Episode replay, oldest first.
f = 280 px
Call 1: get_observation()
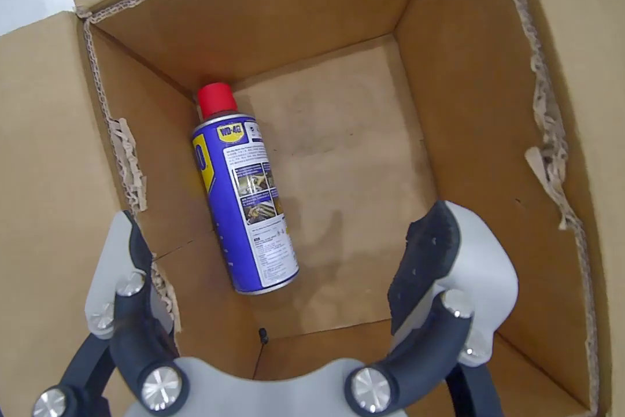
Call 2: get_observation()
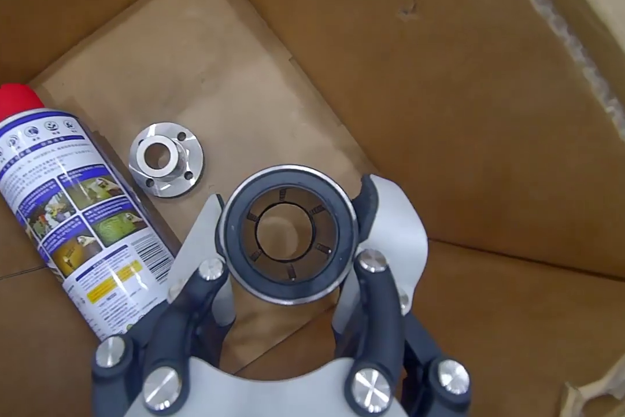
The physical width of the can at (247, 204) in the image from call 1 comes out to 62 mm.
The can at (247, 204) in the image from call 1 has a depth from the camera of 235 mm.
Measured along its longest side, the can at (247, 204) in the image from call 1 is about 192 mm.
